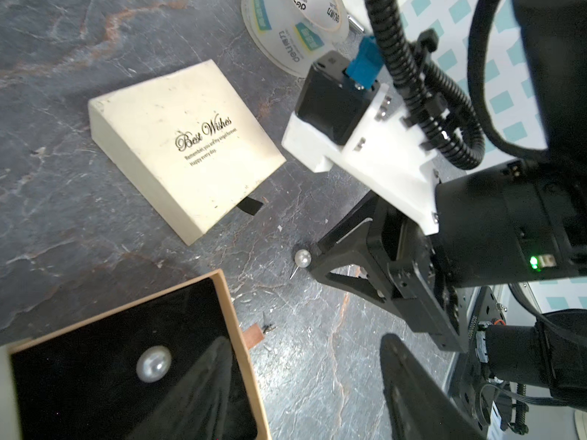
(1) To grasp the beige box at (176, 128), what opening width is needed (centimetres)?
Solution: ~8.3cm.
